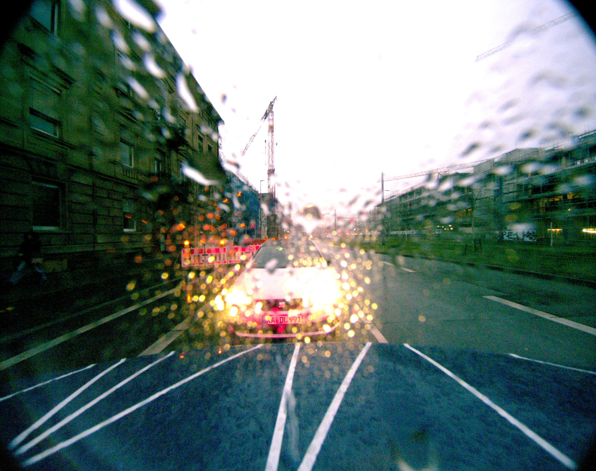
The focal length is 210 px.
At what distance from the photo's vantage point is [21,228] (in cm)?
710

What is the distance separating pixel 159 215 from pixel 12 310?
11.1m

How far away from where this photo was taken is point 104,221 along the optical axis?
9.97m

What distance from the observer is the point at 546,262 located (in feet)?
36.9

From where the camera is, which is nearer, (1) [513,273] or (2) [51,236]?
(1) [513,273]

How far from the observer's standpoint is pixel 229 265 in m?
10.9

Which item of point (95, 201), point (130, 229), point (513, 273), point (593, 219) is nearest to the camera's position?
point (513, 273)

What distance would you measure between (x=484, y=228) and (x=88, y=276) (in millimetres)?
71437

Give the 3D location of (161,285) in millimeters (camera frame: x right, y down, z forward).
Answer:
(-4970, 1706, 7540)

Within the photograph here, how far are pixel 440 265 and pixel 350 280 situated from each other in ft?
16.9

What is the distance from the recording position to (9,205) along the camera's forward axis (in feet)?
22.3

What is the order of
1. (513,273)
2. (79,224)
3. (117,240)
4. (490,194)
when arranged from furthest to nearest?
(490,194) → (117,240) → (79,224) → (513,273)

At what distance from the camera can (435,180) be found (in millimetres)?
71632

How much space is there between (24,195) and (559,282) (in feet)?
55.5

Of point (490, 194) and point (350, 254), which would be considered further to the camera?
point (490, 194)

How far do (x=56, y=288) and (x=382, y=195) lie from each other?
28.8 meters

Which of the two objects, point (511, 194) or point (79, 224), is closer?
point (79, 224)

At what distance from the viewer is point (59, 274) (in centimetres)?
815

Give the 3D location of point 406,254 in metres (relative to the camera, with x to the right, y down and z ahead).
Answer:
(7.35, 1.13, 14.29)

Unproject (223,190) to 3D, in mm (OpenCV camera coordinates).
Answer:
(-9302, -5884, 25806)

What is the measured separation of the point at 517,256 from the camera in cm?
1352

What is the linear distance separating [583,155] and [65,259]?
69740 millimetres

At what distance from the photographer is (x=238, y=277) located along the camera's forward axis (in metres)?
11.1
